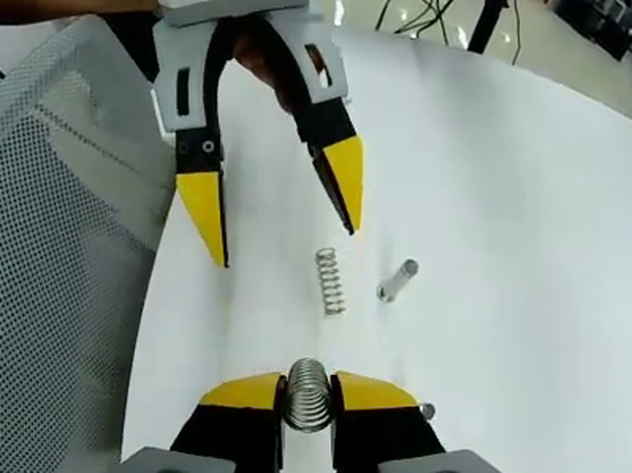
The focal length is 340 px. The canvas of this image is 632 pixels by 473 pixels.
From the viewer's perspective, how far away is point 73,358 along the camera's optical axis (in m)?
0.196

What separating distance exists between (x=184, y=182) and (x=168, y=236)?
142mm

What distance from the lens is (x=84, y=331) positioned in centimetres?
21.3

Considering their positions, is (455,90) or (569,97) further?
(569,97)

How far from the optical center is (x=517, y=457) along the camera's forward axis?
203 mm

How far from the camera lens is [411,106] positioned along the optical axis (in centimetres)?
37.3

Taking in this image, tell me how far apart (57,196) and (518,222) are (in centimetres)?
42.5

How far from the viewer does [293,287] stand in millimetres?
260

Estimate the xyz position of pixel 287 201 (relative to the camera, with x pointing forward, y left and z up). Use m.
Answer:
(0.295, 0.025, 0.031)

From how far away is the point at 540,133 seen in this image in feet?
1.276

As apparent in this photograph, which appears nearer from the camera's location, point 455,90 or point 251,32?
point 251,32

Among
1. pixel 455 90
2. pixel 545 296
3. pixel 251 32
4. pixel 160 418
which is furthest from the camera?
pixel 455 90

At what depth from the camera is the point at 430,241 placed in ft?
0.952

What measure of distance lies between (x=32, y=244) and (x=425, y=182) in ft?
1.131

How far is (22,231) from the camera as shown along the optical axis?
0.539 feet

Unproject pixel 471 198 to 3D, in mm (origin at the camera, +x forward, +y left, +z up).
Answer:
(318, -159, 38)

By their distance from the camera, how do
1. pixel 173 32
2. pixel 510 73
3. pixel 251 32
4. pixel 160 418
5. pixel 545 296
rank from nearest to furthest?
pixel 173 32 → pixel 251 32 → pixel 160 418 → pixel 545 296 → pixel 510 73

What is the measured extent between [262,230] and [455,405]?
216 mm

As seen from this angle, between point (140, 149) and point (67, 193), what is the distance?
0.101 meters

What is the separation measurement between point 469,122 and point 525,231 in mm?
155

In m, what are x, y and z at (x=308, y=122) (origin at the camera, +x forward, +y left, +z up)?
(0.158, 0.003, 0.056)

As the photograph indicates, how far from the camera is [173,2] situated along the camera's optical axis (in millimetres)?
111
